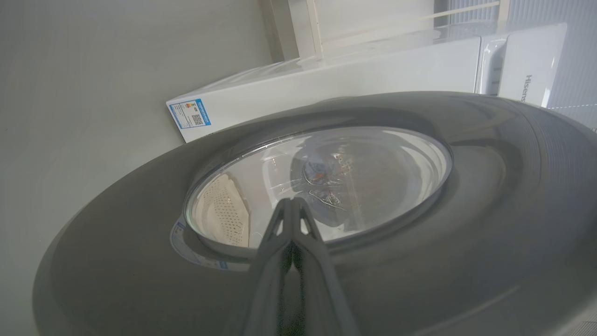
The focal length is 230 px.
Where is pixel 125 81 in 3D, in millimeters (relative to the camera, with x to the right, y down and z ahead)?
(-376, -176, 485)

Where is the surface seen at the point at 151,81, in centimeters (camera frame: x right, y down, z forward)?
(-35.1, -19.4, 53.9)

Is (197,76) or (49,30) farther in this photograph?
(197,76)

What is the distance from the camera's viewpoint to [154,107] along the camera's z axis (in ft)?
1.797

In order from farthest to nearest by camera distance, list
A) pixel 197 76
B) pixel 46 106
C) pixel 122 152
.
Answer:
1. pixel 197 76
2. pixel 122 152
3. pixel 46 106

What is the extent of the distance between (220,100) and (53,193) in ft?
1.151

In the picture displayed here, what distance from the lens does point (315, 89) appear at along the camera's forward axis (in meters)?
0.466

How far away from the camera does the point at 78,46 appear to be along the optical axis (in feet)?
1.329

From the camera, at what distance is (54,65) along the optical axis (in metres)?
0.373

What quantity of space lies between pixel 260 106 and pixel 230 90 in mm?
80

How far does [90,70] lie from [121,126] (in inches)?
4.64

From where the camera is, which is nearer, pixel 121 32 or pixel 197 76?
pixel 121 32

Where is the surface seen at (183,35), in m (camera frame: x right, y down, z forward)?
(-0.320, -0.358, 0.630)

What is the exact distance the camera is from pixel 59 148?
374 mm

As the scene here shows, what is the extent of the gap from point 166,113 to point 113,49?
0.171 m

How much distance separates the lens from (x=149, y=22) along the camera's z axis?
538 millimetres

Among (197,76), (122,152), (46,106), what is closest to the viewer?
(46,106)

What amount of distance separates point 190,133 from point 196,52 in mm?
249

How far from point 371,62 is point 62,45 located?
1.833ft

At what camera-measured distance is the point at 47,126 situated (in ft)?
1.186

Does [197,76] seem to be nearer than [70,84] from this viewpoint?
No

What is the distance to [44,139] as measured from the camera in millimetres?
356

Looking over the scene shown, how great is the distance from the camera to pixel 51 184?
36.0 cm
